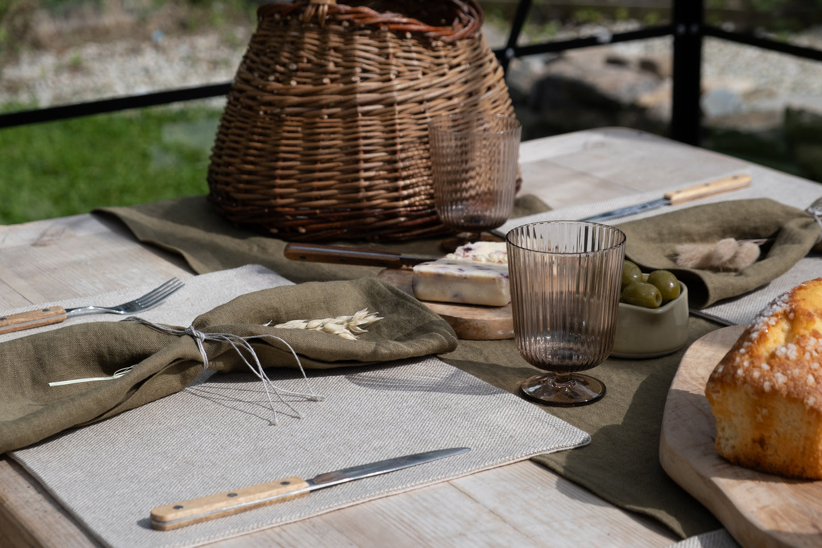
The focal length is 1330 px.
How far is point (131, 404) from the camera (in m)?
0.94
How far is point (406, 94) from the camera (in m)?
1.27
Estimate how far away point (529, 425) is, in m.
0.92
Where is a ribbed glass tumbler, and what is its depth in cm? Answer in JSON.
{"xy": [564, 304], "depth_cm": 91.6}
